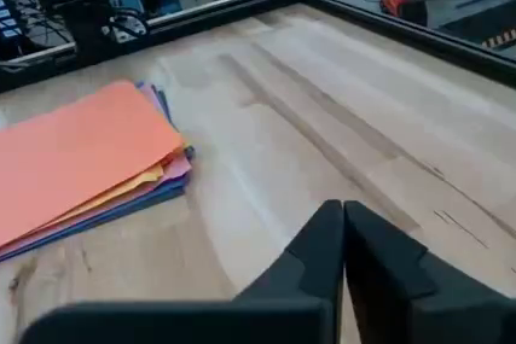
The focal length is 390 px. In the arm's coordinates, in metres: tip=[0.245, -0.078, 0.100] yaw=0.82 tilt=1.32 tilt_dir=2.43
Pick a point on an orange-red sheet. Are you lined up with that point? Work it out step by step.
Orange-red sheet: at (9, 179)
Spot straight below the gripper: below the picture
Error right in the picture: about -0.315 m
Error up in the picture: about 0.210 m
Picture right, in the arm's axes = (cos(yaw), sin(yaw)) = (cos(0.82), sin(0.82)) = (0.682, 0.731)
Picture up, in the arm's axes = (-sin(yaw), cos(yaw)) = (-0.731, 0.682)
Move = error right * picture right + error up * picture up = -0.315 * (0.682, 0.731) + 0.210 * (-0.731, 0.682) = (-0.368, -0.087) m
Goal = tip + move = (0.245, -0.078) + (-0.368, -0.087) = (-0.123, -0.165) m
Distance to move = sqrt((-0.368)^2 + (-0.087)^2) = 0.378 m
Lined up (within 0.02 m)? 0.378 >= 0.02, so no
